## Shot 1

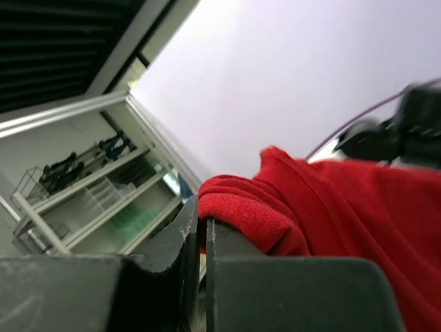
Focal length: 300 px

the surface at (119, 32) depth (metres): 2.26
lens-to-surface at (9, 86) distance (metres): 1.81
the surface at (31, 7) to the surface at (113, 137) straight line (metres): 0.92
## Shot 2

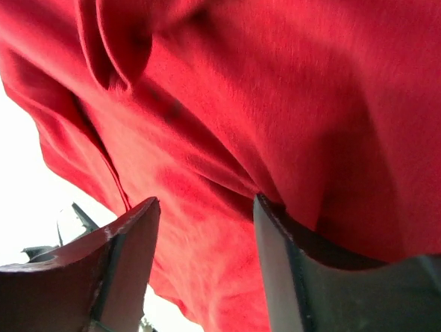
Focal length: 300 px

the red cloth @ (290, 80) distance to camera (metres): 0.10
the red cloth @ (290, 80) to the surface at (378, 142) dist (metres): 0.03
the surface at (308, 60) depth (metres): 0.09
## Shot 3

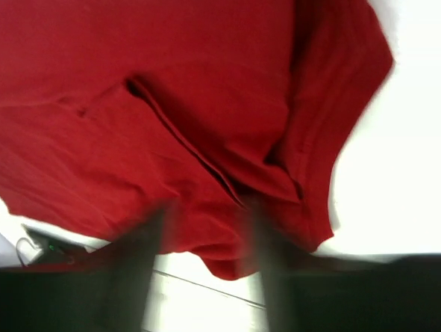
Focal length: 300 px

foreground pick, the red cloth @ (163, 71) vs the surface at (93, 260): surface at (93, 260)
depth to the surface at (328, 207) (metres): 0.24
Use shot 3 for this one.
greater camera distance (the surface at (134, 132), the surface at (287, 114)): surface at (134, 132)
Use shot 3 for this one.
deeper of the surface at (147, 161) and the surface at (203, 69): surface at (147, 161)
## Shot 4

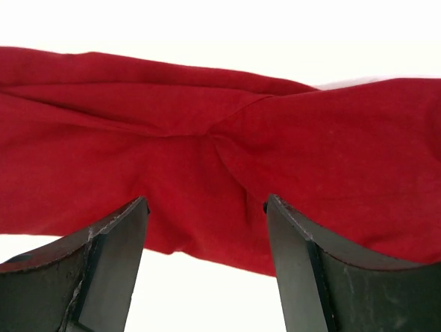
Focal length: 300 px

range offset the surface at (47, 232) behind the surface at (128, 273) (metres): 0.15
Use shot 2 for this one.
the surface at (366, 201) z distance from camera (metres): 0.10
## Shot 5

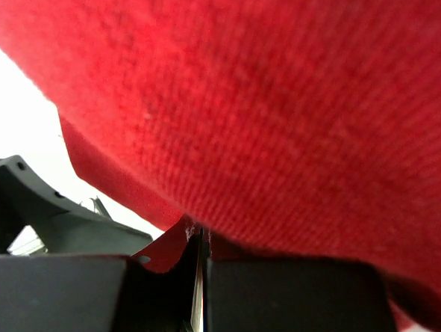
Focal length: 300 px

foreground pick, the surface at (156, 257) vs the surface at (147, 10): surface at (147, 10)
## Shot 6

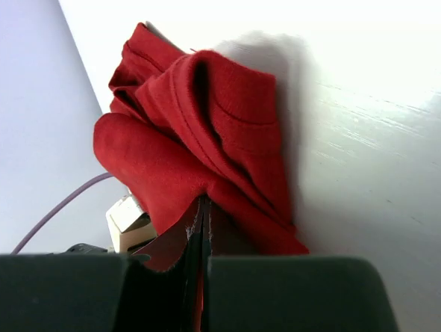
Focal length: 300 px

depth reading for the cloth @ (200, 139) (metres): 0.13
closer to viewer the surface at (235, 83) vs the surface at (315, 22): surface at (315, 22)
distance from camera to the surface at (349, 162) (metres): 0.09
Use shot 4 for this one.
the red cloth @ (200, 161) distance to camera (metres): 0.26
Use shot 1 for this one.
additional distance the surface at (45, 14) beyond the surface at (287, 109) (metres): 0.89
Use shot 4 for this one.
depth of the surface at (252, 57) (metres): 0.24
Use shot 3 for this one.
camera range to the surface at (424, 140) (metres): 0.17
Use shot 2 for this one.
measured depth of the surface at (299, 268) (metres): 0.07
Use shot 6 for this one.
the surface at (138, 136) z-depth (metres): 0.17
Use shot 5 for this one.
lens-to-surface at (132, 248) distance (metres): 0.23
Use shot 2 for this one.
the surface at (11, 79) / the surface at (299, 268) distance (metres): 0.30
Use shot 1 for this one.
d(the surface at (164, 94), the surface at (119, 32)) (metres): 1.71
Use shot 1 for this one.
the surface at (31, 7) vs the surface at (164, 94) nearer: surface at (164, 94)
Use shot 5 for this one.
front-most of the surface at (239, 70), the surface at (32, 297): surface at (32, 297)
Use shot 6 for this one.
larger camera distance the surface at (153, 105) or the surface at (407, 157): surface at (153, 105)
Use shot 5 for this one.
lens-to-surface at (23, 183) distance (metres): 0.20
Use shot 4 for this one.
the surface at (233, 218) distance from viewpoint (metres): 0.26
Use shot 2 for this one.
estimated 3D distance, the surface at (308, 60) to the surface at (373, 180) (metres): 0.05
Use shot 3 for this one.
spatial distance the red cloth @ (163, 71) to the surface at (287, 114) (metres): 0.09
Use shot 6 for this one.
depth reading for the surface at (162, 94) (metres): 0.14
